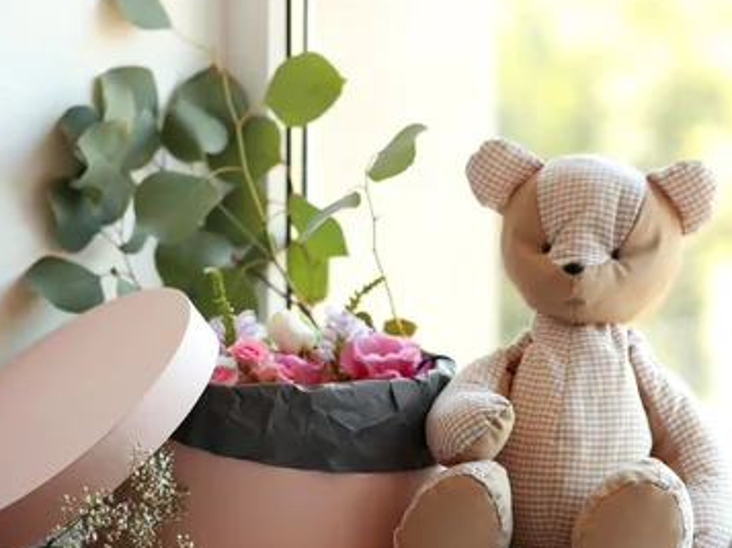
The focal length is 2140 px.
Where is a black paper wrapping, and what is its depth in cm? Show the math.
Position in the image: (320, 423)
Edge pixels: (173, 434), (423, 419)
Apparent size = sqrt((423 - 173)**2 + (434 - 419)**2) = 250 px
True size ~ 15.8 cm
Distance from the camera = focal length * true size / apparent size = 2140 * 15.8 / 250 = 135.2 cm
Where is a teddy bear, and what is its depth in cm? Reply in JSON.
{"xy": [575, 390], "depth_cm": 136.0}
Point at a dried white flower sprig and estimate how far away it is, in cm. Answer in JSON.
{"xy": [128, 538], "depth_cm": 136.3}
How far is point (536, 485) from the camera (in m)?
1.348
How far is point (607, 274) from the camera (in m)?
1.346
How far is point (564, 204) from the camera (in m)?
1.350
